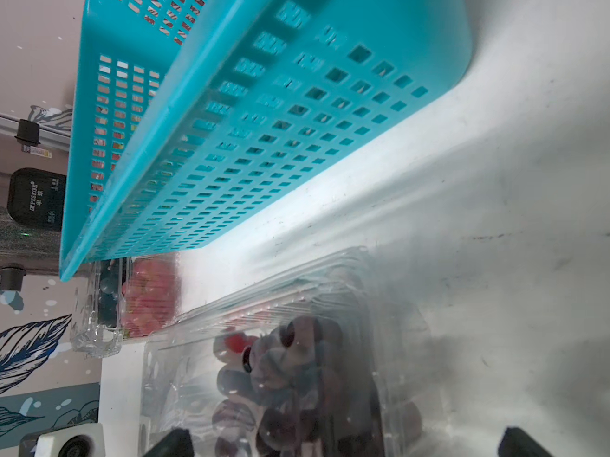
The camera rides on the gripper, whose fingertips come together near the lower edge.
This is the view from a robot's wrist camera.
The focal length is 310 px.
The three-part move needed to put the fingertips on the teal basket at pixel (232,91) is 37 millimeters left, 90 millimeters up and 50 millimeters forward.
